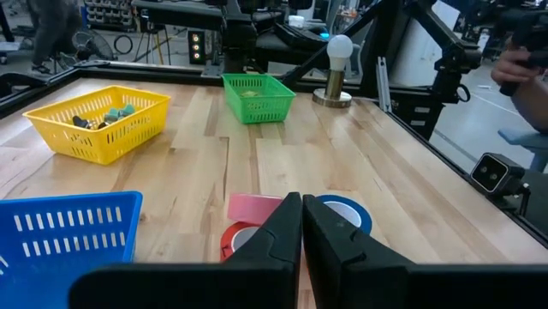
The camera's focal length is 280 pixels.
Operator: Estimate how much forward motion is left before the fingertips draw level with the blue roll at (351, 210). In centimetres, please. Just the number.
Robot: 12
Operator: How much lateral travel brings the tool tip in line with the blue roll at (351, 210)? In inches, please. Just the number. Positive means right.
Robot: 2
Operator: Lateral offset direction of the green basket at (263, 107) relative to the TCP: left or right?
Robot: left
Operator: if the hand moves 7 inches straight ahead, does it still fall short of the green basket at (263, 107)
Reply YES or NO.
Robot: YES
